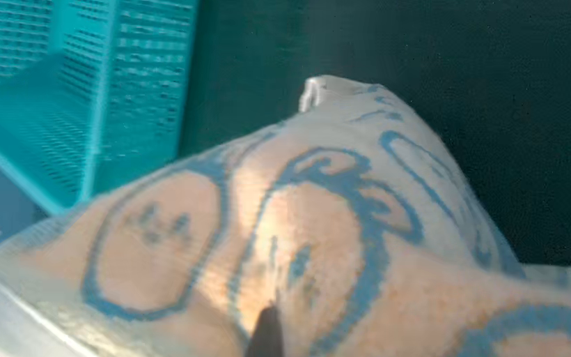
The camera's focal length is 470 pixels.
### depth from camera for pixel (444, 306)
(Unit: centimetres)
8.6 centimetres.

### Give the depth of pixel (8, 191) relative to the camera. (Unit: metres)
0.703 metres.

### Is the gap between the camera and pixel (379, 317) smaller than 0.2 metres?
Yes.

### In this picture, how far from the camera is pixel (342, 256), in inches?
3.5 inches.

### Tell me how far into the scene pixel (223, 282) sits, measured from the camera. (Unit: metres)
0.107 metres.

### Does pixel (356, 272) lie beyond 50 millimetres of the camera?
Yes.

